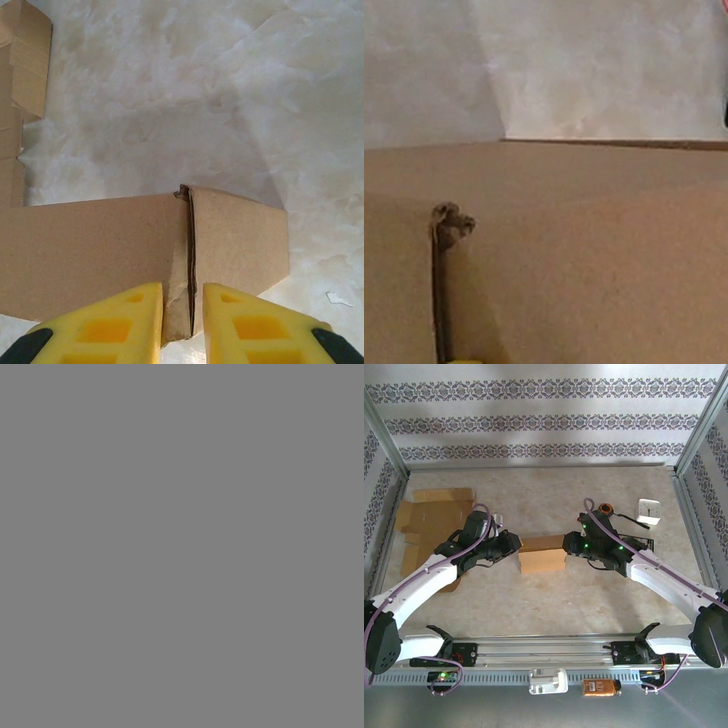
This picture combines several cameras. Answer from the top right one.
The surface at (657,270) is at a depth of 11.9 centimetres.
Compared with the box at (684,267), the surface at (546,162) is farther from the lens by 6.1 centimetres.
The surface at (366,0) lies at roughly 25.1 centimetres from the camera.
